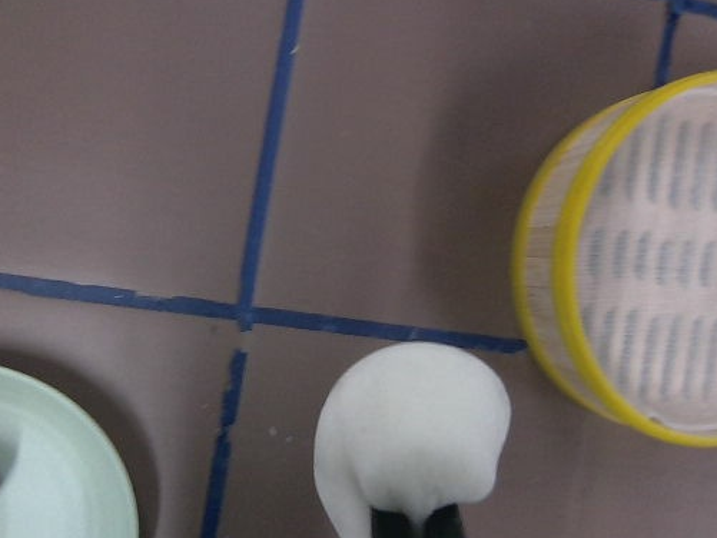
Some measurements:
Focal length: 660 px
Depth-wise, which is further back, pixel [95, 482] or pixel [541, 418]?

Pixel [541, 418].

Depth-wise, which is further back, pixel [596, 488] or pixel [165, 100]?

Pixel [596, 488].

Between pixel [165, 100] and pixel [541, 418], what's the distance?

0.309 m.

